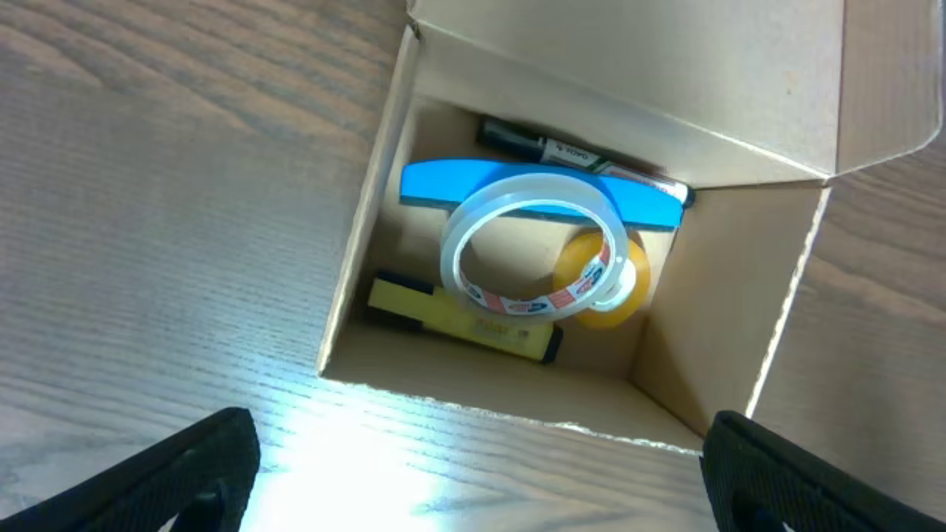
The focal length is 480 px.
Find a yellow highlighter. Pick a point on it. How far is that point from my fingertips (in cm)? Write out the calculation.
Where the fingertips would meet: at (471, 436), depth ≈ 9.5 cm
Yellow highlighter: at (411, 303), depth ≈ 26.3 cm
Ahead = object depth - fingertip depth = 26.3 - 9.5 = 16.8 cm
Right of the fingertips ≈ -3.5 cm
Down from the fingertips ≈ -1.3 cm
Distance = sqrt(ahead^2 + right^2 + down^2) = sqrt(16.8^2 + (-3.5)^2 + (-1.3)^2) = 17.2 cm
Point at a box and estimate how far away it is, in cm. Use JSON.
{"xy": [763, 95], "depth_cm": 19.7}
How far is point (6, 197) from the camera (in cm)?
23.9
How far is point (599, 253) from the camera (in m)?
0.257
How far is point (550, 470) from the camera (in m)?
0.314
